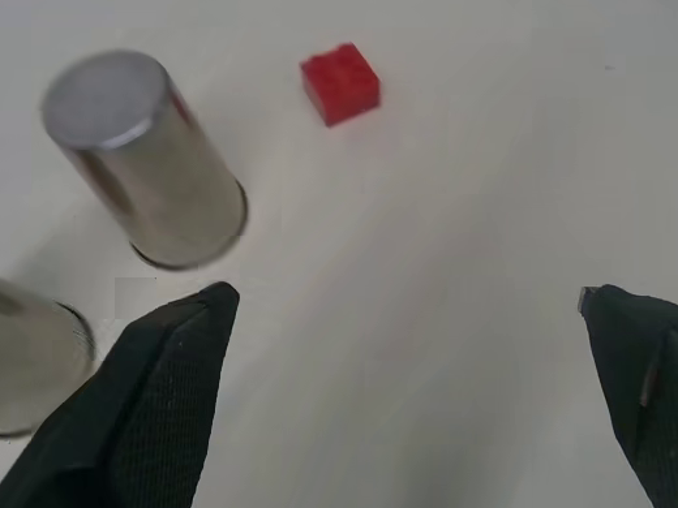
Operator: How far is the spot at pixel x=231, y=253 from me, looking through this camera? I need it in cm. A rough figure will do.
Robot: 24 cm.
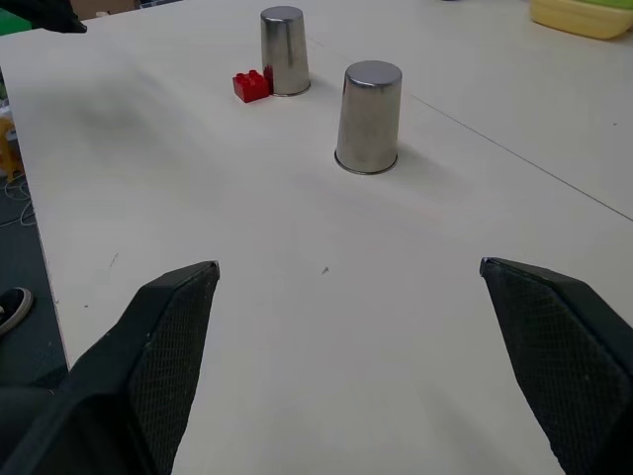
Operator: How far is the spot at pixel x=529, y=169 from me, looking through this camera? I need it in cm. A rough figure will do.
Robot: 34 cm.
